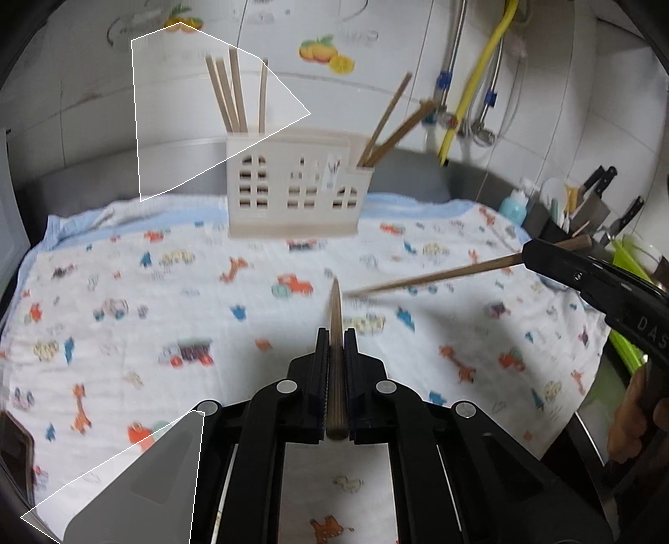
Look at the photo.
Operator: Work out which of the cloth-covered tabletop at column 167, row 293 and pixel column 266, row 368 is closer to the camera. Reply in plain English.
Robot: Pixel column 266, row 368 is closer to the camera.
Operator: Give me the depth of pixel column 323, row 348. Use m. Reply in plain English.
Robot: 0.106 m from the camera.
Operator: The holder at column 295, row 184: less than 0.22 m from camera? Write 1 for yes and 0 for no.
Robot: 0
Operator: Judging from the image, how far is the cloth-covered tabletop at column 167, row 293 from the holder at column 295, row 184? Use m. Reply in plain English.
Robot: About 0.198 m.
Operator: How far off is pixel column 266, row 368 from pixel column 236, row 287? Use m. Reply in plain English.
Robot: It's about 0.103 m.
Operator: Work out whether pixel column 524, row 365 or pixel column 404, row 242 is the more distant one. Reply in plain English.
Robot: That would be pixel column 404, row 242.
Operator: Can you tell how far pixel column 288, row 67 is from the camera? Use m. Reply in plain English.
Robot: Close to 0.311 m.
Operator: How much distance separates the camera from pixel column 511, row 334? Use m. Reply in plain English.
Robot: The camera is 0.282 m from pixel column 511, row 334.
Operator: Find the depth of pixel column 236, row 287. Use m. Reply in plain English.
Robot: About 0.267 m from the camera.
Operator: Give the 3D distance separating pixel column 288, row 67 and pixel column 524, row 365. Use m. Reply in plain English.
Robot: It comes to 0.545 m.
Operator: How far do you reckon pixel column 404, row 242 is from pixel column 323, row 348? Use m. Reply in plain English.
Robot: Just about 0.328 m.
